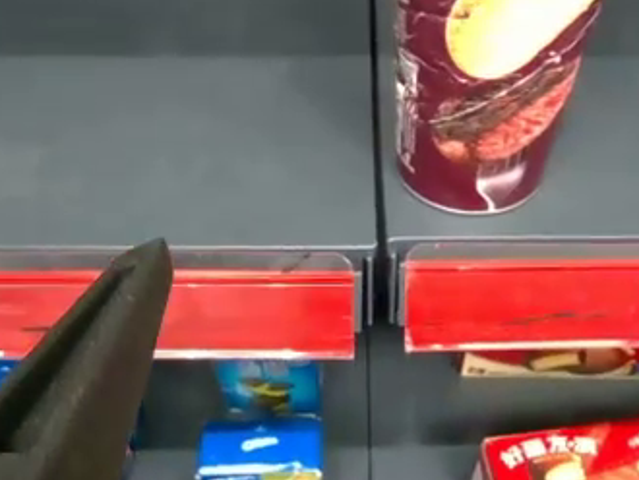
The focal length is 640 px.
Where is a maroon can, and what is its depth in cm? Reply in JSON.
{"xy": [500, 60], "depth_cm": 21.2}
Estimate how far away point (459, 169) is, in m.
0.248
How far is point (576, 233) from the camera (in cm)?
26.0
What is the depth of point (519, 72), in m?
0.214
